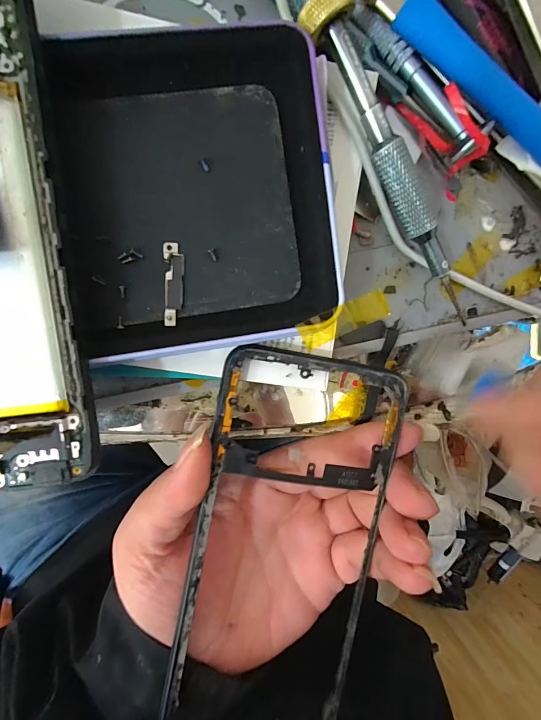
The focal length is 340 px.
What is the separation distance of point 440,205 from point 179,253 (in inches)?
4.33

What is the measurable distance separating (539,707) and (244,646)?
66.3cm

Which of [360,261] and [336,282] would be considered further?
[360,261]

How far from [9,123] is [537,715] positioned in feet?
2.78

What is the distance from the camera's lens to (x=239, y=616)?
0.16 meters

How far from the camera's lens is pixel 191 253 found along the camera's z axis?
0.12 m

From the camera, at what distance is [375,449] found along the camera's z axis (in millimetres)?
138

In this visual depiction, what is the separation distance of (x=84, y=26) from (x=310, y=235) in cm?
9.5

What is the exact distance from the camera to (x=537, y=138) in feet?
0.42

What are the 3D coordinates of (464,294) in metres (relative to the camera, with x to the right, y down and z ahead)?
(0.084, -0.028, 0.147)

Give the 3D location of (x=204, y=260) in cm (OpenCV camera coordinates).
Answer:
(-2.3, -3.4, 11.8)

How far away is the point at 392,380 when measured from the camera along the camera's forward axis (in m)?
0.14

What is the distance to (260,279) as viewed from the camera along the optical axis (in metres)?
0.12

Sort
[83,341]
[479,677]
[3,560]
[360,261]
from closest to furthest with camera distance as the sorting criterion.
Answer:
[83,341] → [360,261] → [3,560] → [479,677]

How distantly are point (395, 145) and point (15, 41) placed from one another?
11.8cm

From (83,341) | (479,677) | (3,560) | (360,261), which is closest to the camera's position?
(83,341)

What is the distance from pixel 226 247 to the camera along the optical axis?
4.65 inches

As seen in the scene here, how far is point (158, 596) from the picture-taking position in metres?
0.13

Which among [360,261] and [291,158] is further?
[360,261]

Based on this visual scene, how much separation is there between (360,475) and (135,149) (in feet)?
0.47

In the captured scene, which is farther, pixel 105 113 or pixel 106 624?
pixel 106 624

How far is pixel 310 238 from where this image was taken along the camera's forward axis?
118 mm

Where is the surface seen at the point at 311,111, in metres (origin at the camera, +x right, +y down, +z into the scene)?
(0.013, -0.081, 0.110)
